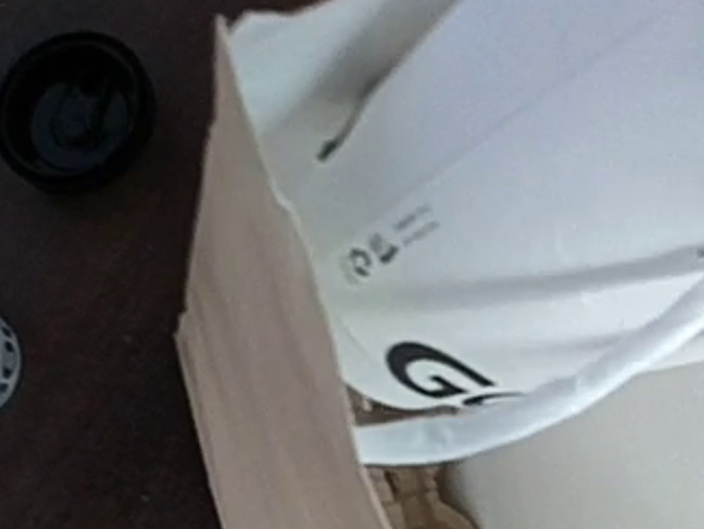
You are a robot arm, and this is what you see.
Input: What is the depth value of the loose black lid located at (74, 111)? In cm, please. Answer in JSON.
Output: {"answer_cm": 38.2}
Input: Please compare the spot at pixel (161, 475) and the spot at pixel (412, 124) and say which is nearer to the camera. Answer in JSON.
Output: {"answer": "spot at pixel (412, 124)"}
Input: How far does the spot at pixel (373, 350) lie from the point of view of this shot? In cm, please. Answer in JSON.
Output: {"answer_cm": 13.2}
